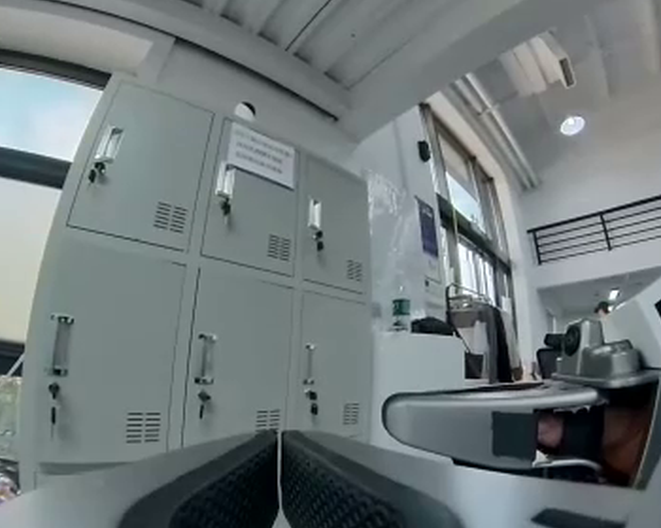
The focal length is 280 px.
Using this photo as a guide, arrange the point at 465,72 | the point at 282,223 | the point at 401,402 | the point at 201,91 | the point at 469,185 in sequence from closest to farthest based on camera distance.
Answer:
the point at 401,402 < the point at 282,223 < the point at 201,91 < the point at 465,72 < the point at 469,185

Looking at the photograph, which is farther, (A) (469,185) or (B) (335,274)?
(A) (469,185)

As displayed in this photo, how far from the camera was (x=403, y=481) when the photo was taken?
2.45 inches

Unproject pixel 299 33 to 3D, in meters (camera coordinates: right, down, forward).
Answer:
(-0.122, -1.356, 1.448)

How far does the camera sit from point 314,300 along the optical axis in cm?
79.1

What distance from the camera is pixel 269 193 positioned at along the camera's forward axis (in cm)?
77.3

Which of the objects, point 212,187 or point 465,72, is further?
point 465,72

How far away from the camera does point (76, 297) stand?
385mm

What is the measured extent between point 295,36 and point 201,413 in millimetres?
1928

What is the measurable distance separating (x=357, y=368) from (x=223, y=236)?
1.824 ft

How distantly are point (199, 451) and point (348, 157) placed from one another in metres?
2.005

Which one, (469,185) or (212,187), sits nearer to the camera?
(212,187)

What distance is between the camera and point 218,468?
0.208ft

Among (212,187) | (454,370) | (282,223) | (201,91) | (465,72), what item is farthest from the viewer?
(465,72)

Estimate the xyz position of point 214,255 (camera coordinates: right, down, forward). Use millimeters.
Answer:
(-264, -23, 617)

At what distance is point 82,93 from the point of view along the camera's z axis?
1.046 m

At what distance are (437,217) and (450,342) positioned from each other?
6.056 ft

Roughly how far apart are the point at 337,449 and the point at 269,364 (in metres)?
0.606

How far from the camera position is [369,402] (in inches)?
33.52

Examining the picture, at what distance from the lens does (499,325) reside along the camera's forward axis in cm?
240.1

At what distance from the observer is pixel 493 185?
589.2 cm

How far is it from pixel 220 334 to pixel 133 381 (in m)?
0.209

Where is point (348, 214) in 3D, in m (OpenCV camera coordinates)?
(0.063, -0.171, 0.985)
